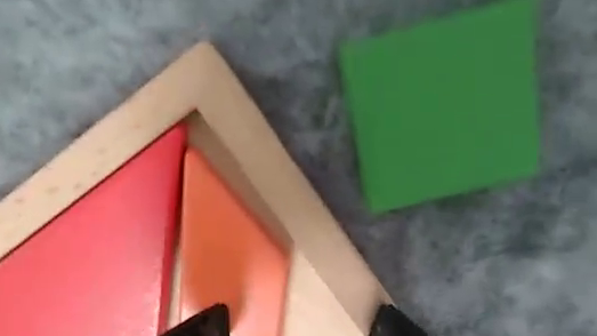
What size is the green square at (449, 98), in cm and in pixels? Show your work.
True size ≈ 3.5 cm
Edge pixels: (431, 22), (471, 188)
Apparent size = sqrt((471 - 431)^2 + (188 - 22)^2) = 171 px
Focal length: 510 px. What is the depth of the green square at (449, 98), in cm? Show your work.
Distance = focal length * true size / apparent size = 510 * 3.5 / 171 = 10.4 cm
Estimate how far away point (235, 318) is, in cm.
12.9
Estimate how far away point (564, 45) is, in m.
0.105
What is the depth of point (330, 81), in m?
0.112
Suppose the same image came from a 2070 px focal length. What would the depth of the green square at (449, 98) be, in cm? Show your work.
Distance = focal length * true size / apparent size = 2070 * 3.5 / 171 = 42.4 cm
